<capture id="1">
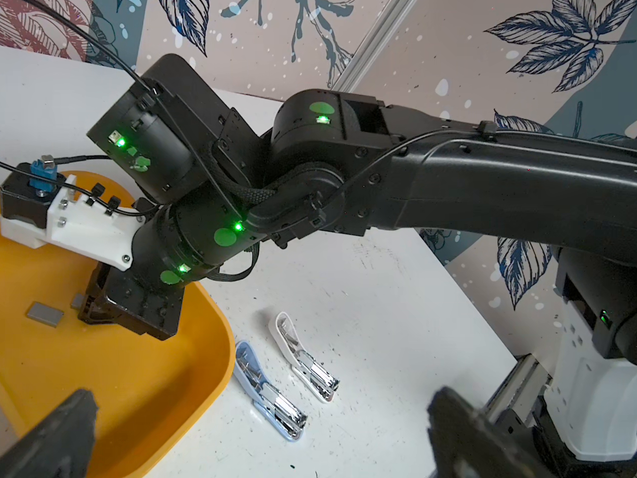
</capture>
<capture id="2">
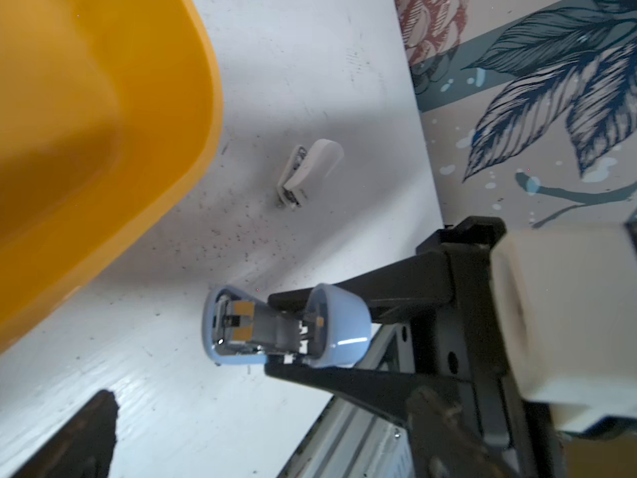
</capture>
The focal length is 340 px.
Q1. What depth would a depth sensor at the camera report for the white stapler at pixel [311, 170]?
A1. 25.8 centimeters

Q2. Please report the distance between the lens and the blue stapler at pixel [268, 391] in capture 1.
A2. 35.8 centimeters

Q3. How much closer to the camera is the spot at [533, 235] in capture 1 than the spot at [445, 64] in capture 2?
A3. 41.9 centimeters

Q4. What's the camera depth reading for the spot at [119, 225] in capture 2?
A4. 9.7 centimeters

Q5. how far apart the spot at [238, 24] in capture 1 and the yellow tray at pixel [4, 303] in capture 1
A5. 61.5 centimeters

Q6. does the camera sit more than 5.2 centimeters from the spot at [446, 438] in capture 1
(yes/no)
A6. yes

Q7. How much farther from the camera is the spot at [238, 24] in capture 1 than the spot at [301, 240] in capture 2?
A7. 35.9 centimeters

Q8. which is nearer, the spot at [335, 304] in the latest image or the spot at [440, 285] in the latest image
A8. the spot at [335, 304] in the latest image

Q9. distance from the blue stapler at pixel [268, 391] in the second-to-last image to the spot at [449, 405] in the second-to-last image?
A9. 29.6 centimeters

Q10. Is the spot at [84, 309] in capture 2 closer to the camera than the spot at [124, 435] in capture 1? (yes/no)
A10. yes

